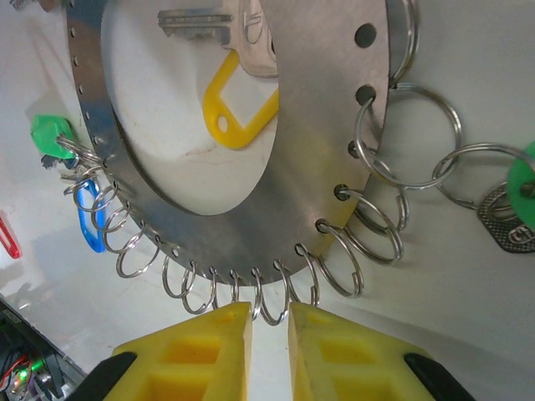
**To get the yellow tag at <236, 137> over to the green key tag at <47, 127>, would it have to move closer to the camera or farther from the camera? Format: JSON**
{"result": "farther"}

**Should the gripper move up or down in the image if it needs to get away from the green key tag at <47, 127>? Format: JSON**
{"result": "down"}

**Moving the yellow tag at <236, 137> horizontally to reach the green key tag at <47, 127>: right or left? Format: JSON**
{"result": "left"}

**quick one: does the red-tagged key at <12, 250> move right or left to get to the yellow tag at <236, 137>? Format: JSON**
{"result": "right"}

